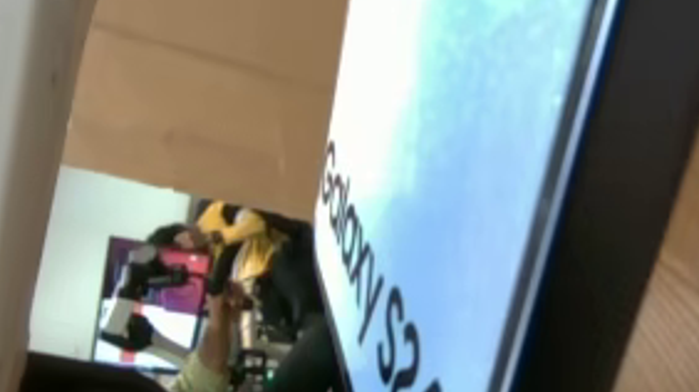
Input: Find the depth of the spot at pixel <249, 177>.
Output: Around 85.2 cm.
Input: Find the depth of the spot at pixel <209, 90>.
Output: Around 81.5 cm.
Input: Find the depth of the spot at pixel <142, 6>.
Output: Around 78.1 cm.
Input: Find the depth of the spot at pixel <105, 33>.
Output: Around 78.5 cm.
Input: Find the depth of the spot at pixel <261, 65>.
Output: Around 81.1 cm.
